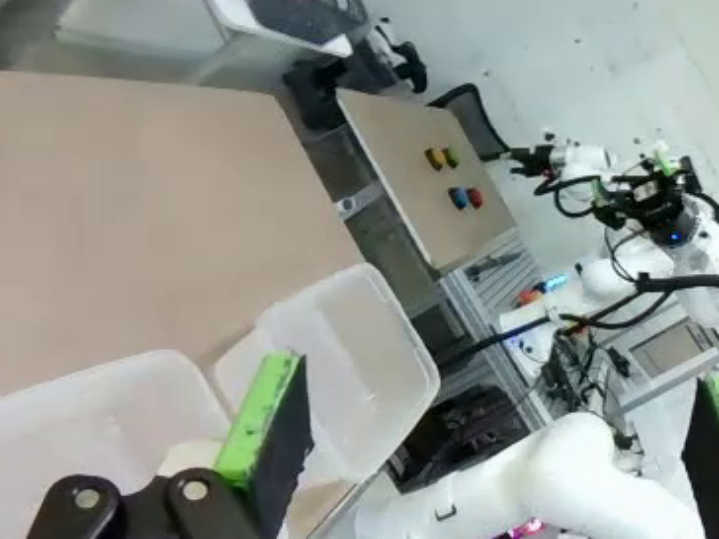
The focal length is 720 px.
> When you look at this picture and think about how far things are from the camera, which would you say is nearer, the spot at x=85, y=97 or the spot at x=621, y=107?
spot at x=85, y=97
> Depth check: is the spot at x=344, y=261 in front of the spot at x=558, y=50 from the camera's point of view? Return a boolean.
True
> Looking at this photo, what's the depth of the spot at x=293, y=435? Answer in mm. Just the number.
135
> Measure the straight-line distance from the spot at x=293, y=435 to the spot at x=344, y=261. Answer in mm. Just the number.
1033
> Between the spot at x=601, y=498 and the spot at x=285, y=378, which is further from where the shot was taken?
spot at x=601, y=498
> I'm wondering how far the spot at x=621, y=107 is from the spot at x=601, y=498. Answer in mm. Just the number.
2453
